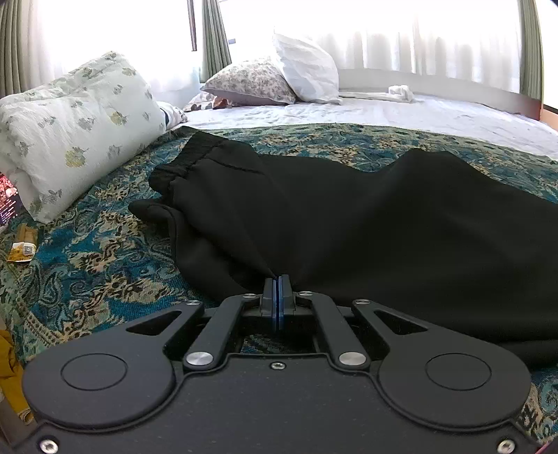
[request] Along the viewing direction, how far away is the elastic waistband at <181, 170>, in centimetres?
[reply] 27.1 cm.
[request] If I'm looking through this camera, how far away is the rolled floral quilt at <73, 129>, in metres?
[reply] 0.363 m.
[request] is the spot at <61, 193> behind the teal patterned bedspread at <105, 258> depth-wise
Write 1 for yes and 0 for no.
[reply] 1
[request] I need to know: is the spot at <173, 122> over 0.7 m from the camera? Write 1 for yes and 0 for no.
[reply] 1
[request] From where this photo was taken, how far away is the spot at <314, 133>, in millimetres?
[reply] 523 mm.
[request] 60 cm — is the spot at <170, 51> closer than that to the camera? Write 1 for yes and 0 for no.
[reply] 0
